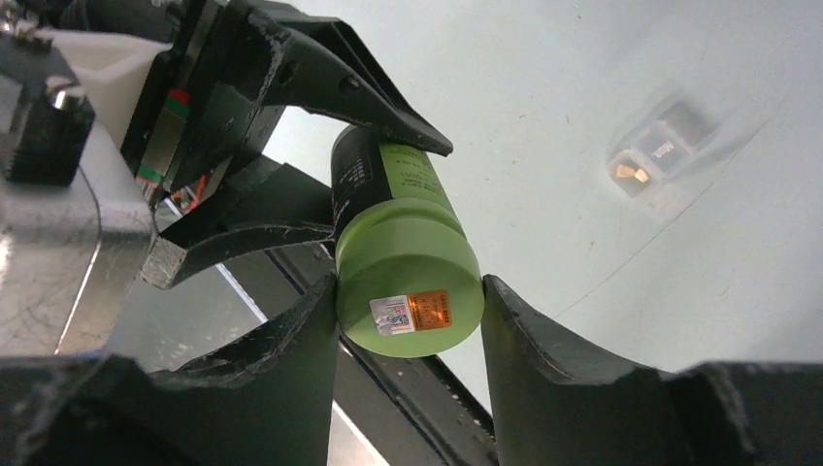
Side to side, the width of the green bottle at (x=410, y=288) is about 1.7 in.
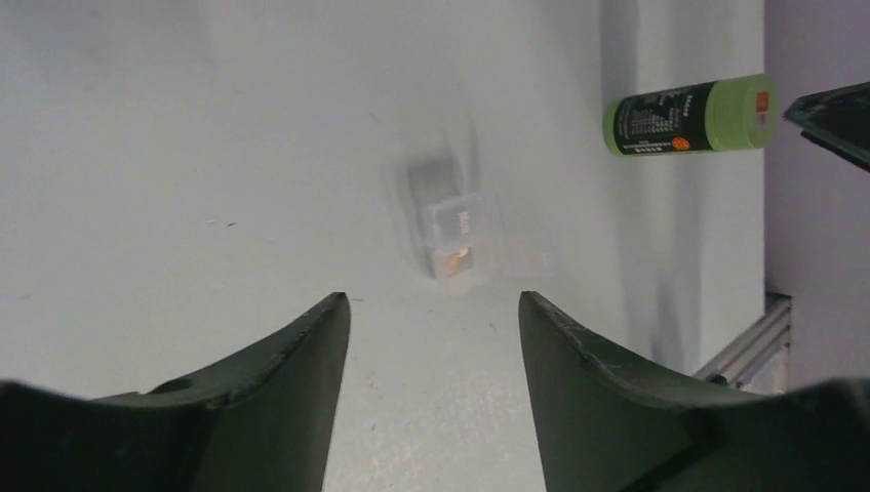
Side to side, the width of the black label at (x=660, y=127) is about 1.8 in.
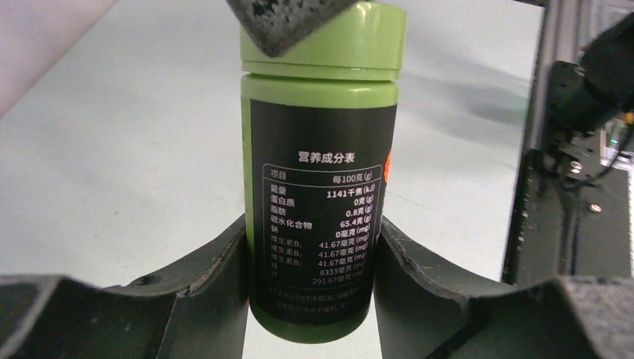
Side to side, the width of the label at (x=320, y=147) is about 1.6 in.
